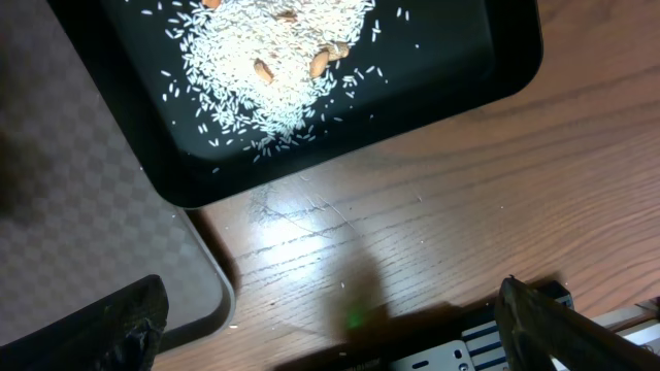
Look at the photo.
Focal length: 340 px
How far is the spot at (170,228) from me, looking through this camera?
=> 0.286 m
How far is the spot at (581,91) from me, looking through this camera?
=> 0.259 m
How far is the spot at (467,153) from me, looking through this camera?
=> 0.273 m
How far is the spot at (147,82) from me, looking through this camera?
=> 0.246 m
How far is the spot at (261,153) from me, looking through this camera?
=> 0.266 m
